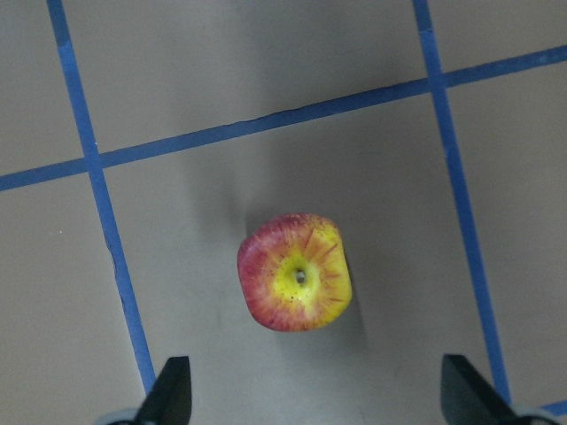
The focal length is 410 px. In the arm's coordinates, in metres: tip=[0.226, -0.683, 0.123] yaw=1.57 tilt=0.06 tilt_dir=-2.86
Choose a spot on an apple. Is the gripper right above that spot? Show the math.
Apple: at (296, 273)
Spot straight below the gripper: (310, 312)
Error right in the picture ≈ -0.007 m
Error up in the picture ≈ 0.021 m
Picture right, in the arm's axes = (cos(yaw), sin(yaw)) = (cos(1.57), sin(1.57)) = (0.001, 1.000)
Picture up, in the arm's axes = (-sin(yaw), cos(yaw)) = (-1.000, 0.001)
Move = error right × picture right + error up × picture up = -0.007 × (0.001, 1.000) + 0.021 × (-1.000, 0.001) = (-0.021, -0.007) m
New position = tip + move = (0.226, -0.683) + (-0.021, -0.007) = (0.205, -0.690) m
Length of the move = √((-0.021)² + (-0.007)²) = 0.022 m
Lined up (within 0.02 m)? 0.022 ≥ 0.02, so no
